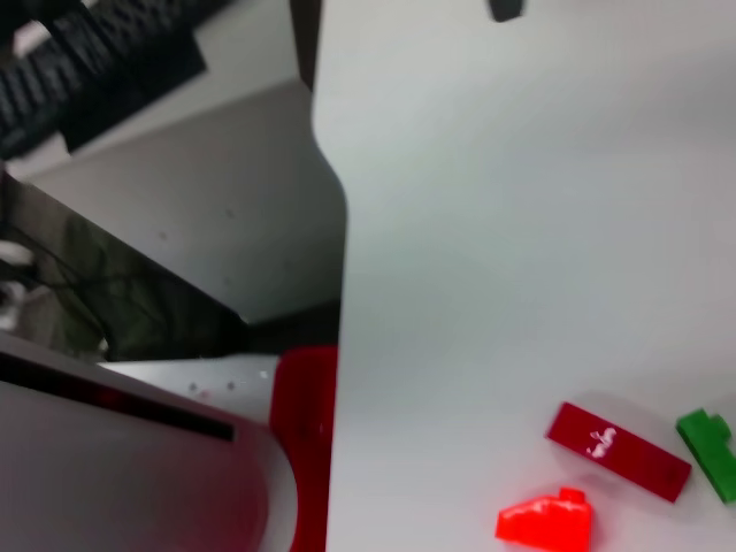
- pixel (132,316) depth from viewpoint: 115.2 centimetres
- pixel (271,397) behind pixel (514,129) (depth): 50.8 centimetres
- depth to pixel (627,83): 31.0 centimetres
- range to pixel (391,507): 27.8 centimetres
